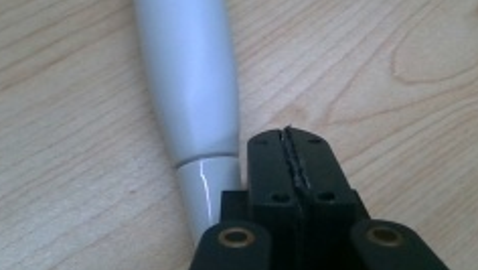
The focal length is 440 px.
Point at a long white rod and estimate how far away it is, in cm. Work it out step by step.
Pixel: (181, 41)
Endpoints: (147, 72), (234, 58)
Apparent size = √((234 - 147)² + (72 - 58)²) = 88 px
Physical size ≈ 2.3 cm
Depth = focal length · physical size / apparent size = 440 · 2.3 / 88 = 11.5 cm
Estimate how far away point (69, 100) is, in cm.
12.2
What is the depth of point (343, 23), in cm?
14.1
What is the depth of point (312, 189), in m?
0.079
